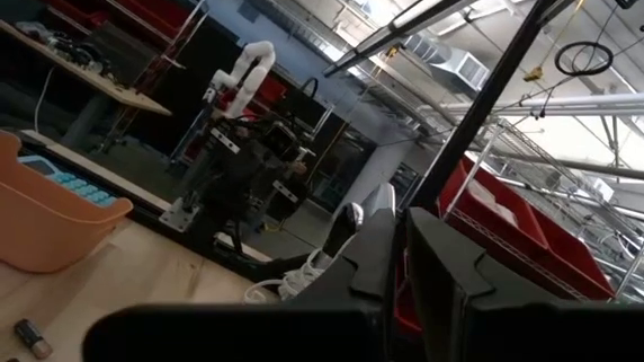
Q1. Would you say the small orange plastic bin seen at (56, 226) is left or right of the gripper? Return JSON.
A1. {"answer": "left"}

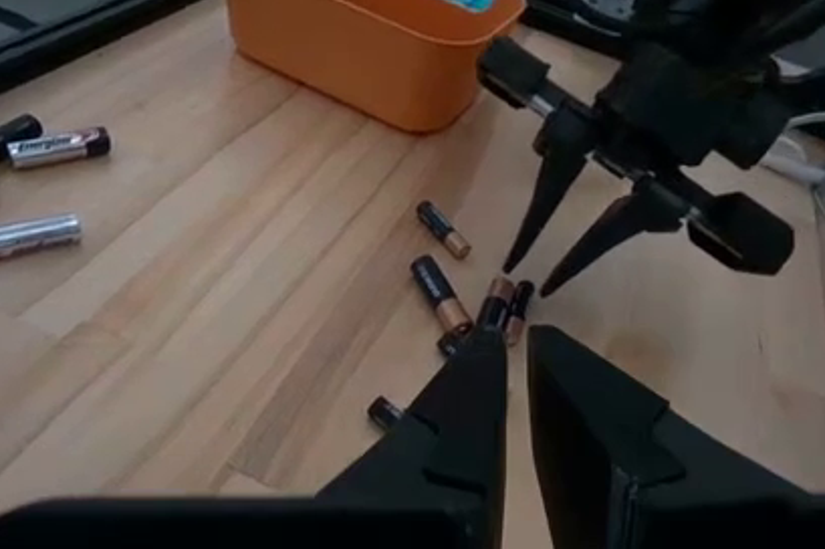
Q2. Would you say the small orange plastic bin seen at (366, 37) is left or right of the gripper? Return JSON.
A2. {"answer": "left"}

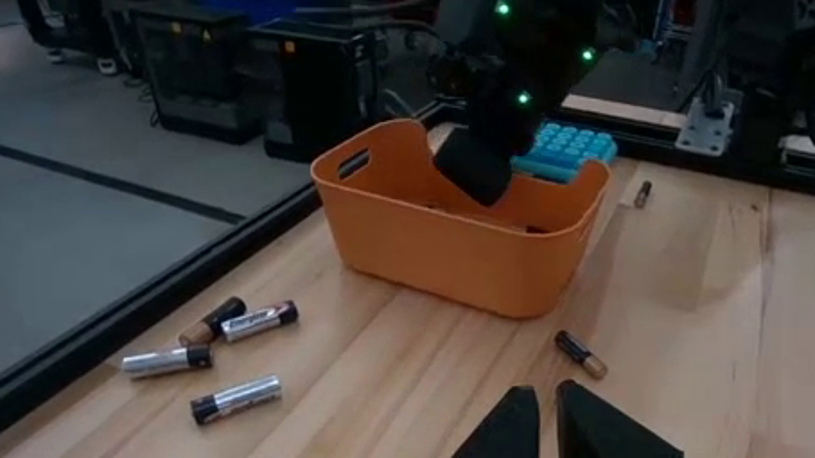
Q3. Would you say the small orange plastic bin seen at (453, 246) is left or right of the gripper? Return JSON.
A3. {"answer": "left"}

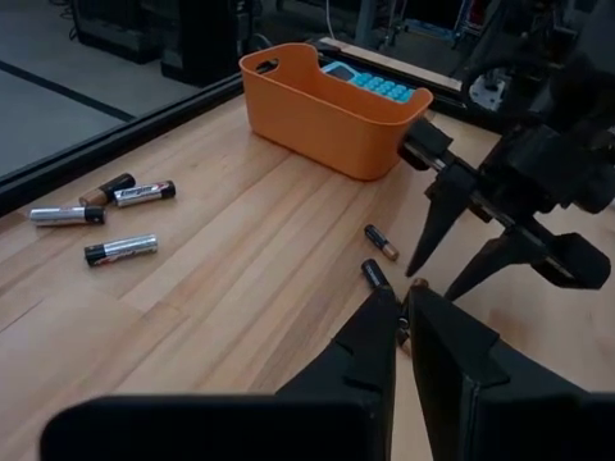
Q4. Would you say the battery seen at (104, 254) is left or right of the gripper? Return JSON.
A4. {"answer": "left"}

